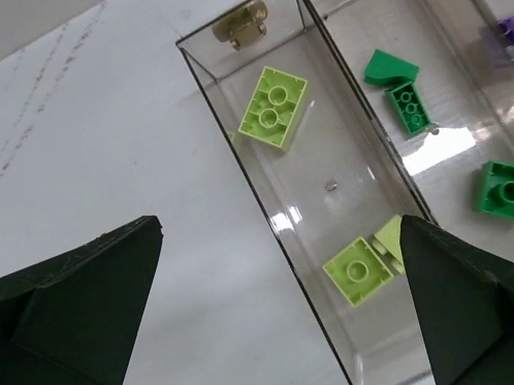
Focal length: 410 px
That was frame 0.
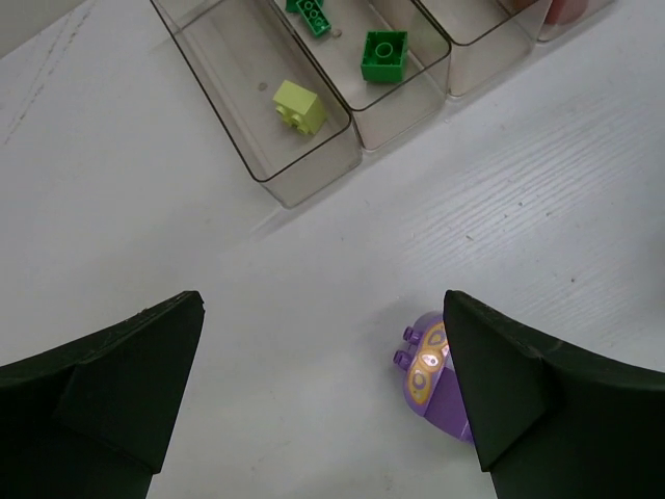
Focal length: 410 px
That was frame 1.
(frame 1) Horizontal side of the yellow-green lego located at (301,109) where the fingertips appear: right
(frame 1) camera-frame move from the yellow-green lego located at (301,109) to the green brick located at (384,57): 6.3 cm to the right, 4.1 cm up and 0.4 cm forward
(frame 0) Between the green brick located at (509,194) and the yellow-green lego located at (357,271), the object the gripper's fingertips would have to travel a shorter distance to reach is the yellow-green lego.
